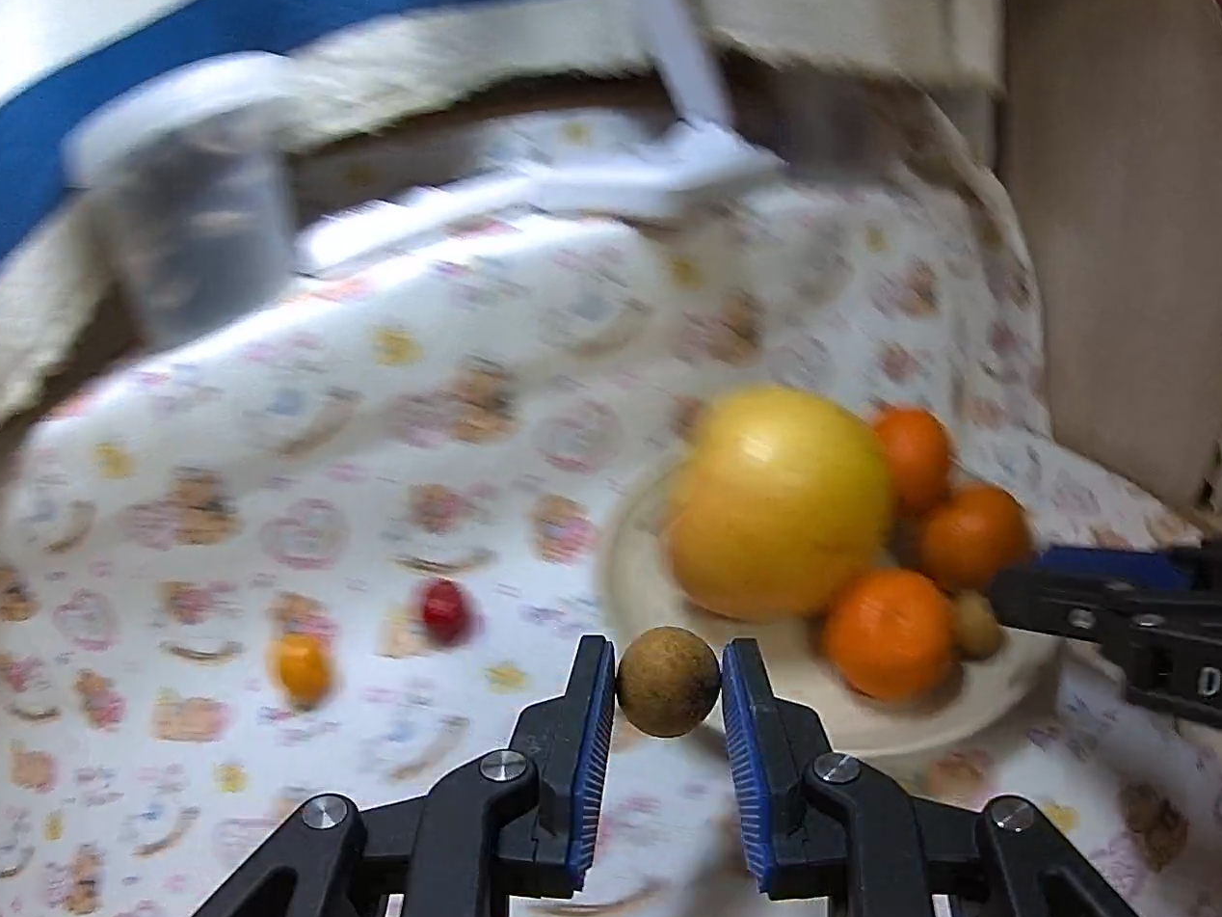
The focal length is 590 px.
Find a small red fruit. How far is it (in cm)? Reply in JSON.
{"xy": [447, 612], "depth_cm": 23.5}
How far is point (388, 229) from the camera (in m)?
0.229
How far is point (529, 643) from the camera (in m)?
0.240
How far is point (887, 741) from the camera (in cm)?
17.8
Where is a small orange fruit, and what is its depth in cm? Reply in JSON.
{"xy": [886, 638], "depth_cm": 18.0}
